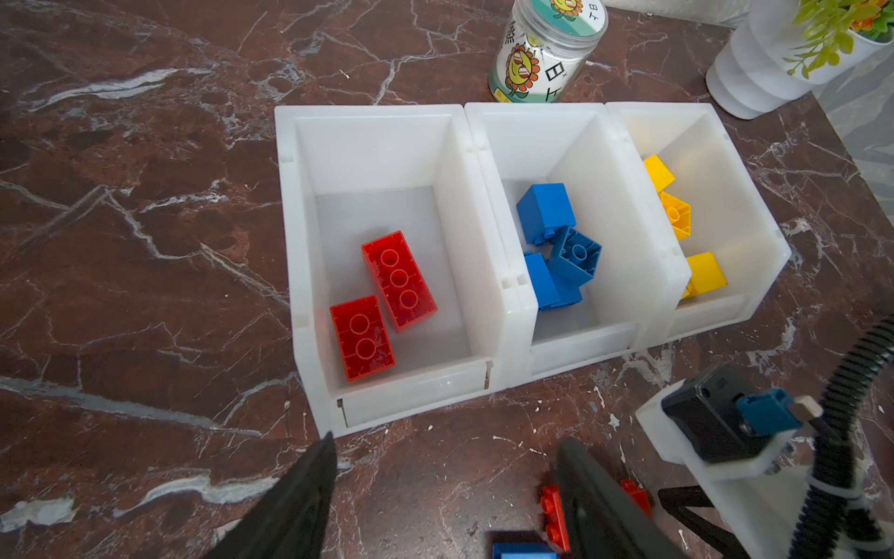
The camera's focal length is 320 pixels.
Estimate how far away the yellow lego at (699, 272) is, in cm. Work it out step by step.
Actual size: about 3.2 cm
Opposite edges: (694, 256), (705, 292)
Size in the image = sqrt((705 - 694)^2 + (292 - 256)^2) = 38 px
Depth = focal length * actual size / size in the image = 320 * 3.2 / 38 = 26.9 cm
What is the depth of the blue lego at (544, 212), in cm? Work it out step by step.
Actual size: about 4.4 cm
Opposite edges: (536, 184), (552, 236)
Size in the image = sqrt((552 - 536)^2 + (236 - 184)^2) = 54 px
Depth = focal length * actual size / size in the image = 320 * 4.4 / 54 = 26.1 cm
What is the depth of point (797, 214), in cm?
39.3
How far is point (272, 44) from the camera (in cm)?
29.9
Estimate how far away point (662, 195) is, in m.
0.284
